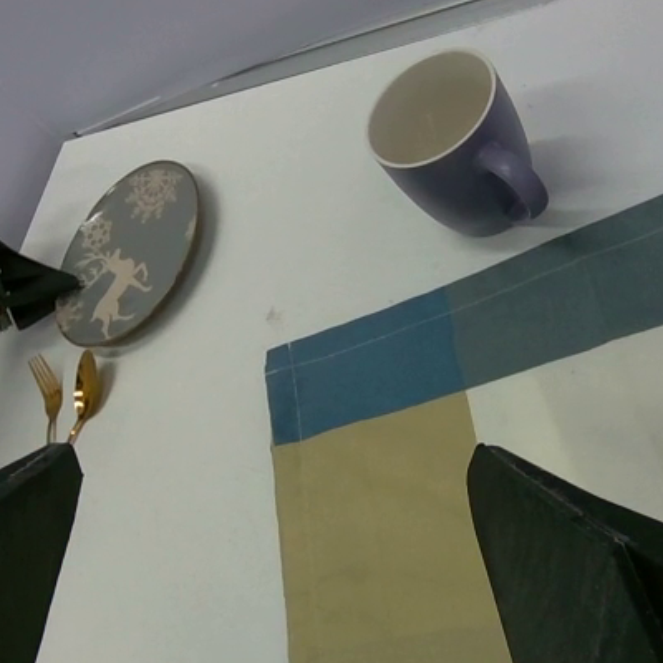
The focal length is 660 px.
I want to add a text label beside the dark mug handle on its side facing the gripper. Should it go to the left or right of the dark mug handle? -> left
With pixel x increasing to the right, is the dark mug handle's x-coordinate minus the image centre's x positive or negative? -> positive
